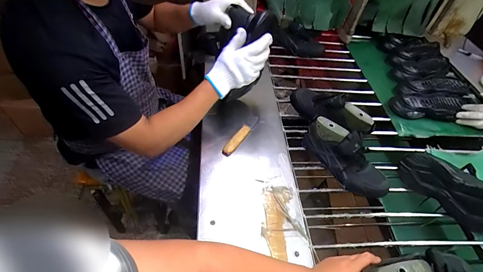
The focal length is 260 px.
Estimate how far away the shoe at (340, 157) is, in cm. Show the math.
Edges: (313, 119), (387, 194)
Physical size parallel to the image plane ~ 27.4 cm
Size in the image = sqrt((387 - 313)**2 + (194 - 119)**2) = 105 px
Depth = focal length * physical size / size in the image = 260 * 27.4 / 105 = 67.8 cm
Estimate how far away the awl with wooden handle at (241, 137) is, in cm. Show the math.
Edges: (257, 116), (223, 154)
Physical size parallel to the image plane ~ 14.3 cm
Size in the image = sqrt((257 - 223)**2 + (154 - 116)**2) = 51 px
Depth = focal length * physical size / size in the image = 260 * 14.3 / 51 = 72.9 cm
